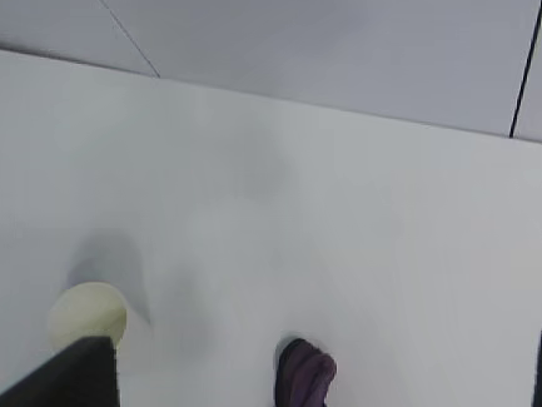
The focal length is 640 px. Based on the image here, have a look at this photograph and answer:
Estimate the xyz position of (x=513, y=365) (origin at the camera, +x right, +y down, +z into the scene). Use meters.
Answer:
(0.205, 0.136, 0.529)

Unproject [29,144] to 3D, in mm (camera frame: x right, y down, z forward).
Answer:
(-270, -66, 748)

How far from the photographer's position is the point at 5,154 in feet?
2.447

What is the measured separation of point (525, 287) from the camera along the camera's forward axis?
1.826ft

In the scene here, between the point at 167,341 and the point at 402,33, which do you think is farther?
the point at 167,341

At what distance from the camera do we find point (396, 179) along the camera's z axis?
631mm

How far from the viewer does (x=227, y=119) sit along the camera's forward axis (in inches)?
27.68

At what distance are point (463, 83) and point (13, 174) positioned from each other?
49.4 cm

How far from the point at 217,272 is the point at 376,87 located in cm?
23.4

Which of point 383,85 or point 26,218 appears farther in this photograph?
point 26,218

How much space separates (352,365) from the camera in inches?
21.92

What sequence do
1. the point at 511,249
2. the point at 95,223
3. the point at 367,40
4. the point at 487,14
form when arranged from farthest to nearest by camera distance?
1. the point at 95,223
2. the point at 511,249
3. the point at 367,40
4. the point at 487,14

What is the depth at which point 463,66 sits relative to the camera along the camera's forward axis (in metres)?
0.478

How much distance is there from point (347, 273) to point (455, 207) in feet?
0.401

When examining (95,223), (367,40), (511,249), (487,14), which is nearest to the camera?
(487,14)

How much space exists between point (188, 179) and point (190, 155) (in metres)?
0.029

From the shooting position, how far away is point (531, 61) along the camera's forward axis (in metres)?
0.452

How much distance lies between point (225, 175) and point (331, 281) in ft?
0.543

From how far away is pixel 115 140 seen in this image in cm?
73.0

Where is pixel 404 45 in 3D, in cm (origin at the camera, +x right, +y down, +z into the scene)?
(10.0, -11.7, 47.5)

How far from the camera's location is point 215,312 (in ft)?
2.001

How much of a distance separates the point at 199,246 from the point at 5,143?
0.274 m
